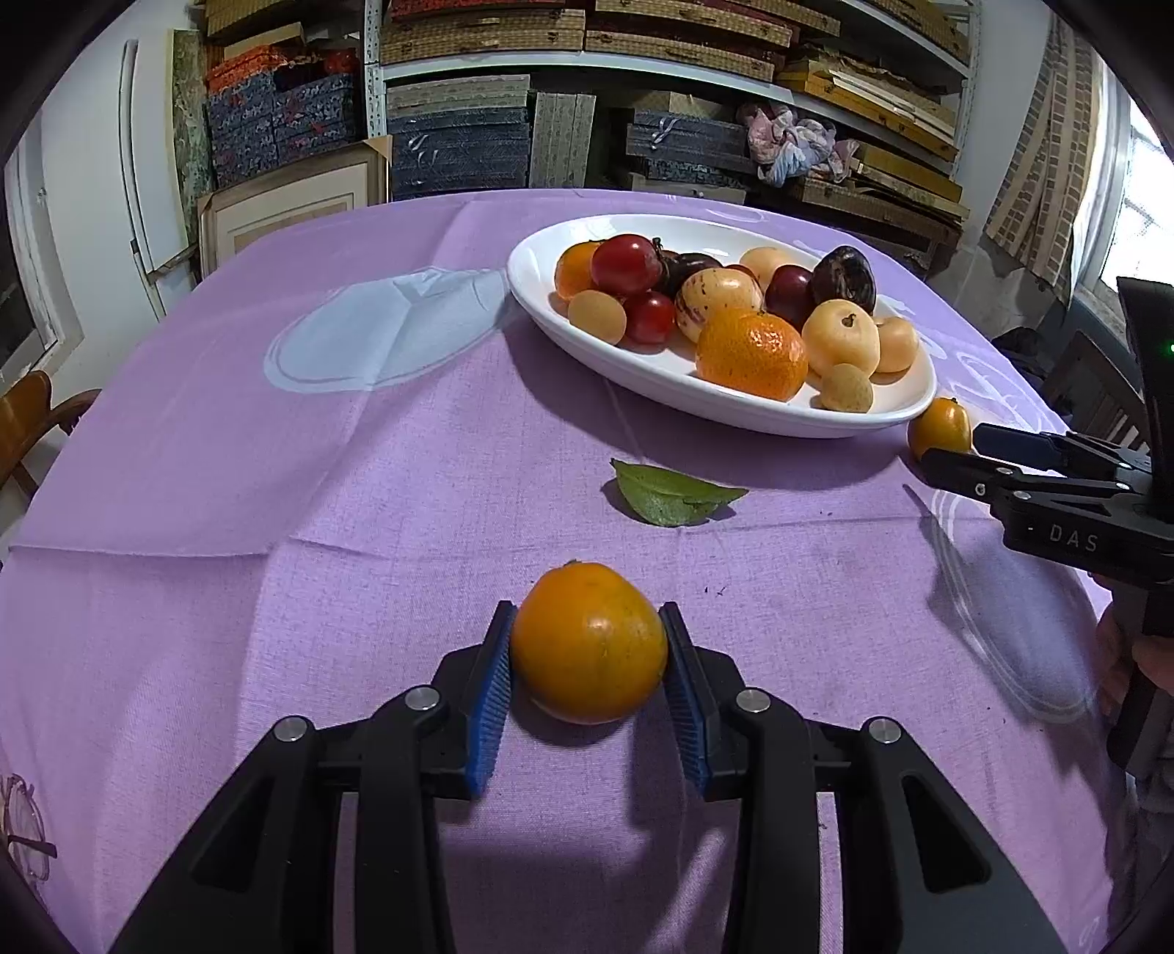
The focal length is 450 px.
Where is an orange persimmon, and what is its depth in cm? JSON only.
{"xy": [589, 643], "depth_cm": 9.3}
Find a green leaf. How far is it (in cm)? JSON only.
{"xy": [668, 496], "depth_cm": 16.0}
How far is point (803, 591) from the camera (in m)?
0.143
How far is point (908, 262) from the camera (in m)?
1.113
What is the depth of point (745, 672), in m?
0.124
